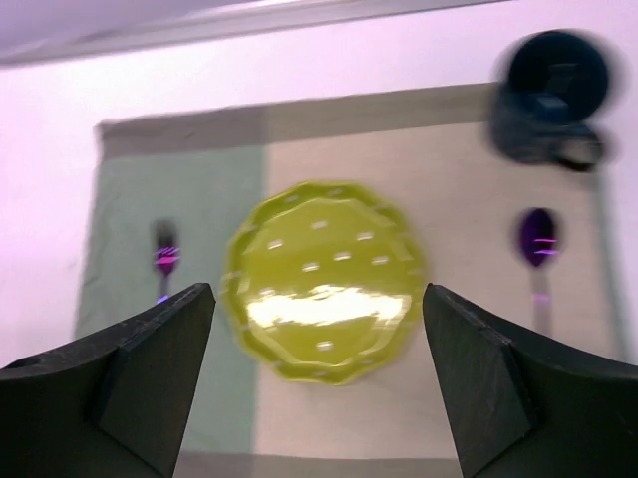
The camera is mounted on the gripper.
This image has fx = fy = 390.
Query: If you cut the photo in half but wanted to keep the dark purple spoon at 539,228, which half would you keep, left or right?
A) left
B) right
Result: B
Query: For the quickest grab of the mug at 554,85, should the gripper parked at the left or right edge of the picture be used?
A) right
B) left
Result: A
